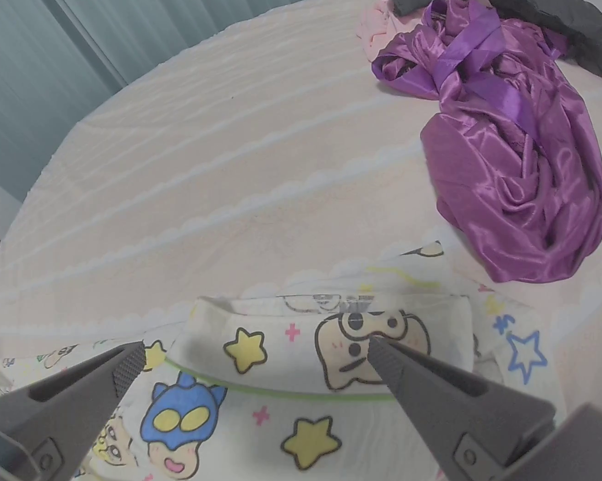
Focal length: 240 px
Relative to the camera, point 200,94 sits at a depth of 14.0 inches.
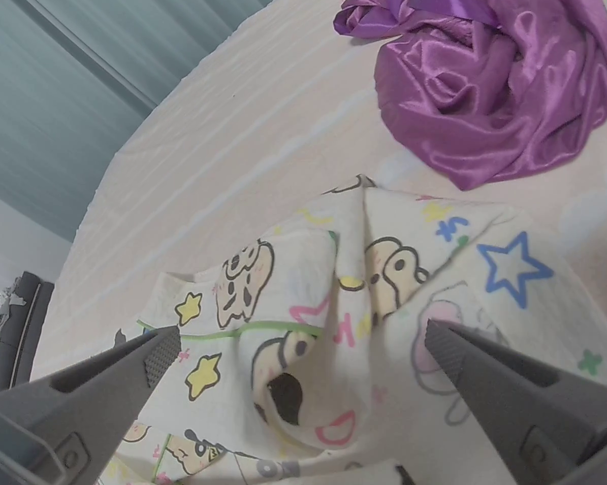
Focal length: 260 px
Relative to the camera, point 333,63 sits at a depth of 8.6 inches.
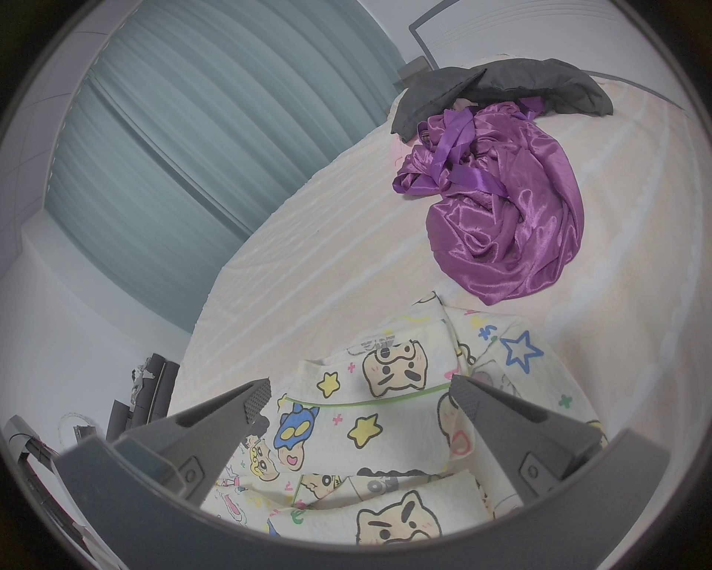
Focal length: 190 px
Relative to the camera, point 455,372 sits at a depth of 4.1 inches.
